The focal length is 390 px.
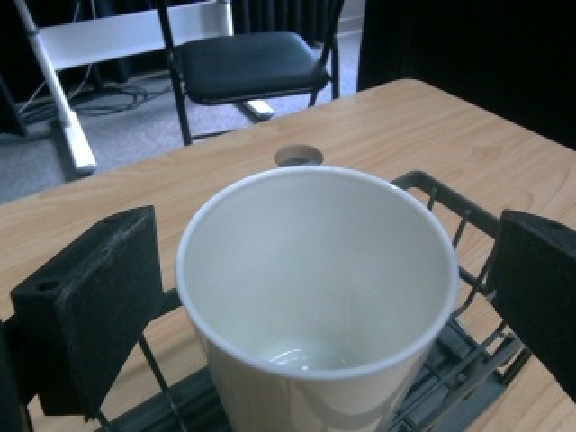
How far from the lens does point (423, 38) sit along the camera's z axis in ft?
4.01

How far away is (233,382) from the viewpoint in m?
0.09

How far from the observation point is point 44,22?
4.796 feet

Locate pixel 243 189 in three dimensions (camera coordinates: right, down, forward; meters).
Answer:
(-0.014, -0.008, 0.123)

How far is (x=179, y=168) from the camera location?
1.251 ft

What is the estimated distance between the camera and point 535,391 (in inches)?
8.61

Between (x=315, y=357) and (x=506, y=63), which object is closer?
(x=315, y=357)

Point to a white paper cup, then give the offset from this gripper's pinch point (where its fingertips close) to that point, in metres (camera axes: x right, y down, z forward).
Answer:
(315, 297), offset (0.001, 0.025, 0.038)

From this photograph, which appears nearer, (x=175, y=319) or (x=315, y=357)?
(x=315, y=357)

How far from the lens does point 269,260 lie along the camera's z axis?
13.9 cm

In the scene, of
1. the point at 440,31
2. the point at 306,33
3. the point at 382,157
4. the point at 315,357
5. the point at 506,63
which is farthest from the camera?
the point at 306,33

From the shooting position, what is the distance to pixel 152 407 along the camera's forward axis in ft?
0.58

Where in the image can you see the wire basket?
(456,204)

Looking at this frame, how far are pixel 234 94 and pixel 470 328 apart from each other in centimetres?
78.3

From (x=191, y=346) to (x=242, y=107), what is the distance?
1.48 metres

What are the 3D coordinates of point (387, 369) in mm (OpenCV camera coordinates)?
(20, 31, 78)

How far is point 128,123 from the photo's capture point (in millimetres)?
1553

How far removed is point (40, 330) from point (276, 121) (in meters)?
0.41

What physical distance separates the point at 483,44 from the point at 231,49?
0.73m
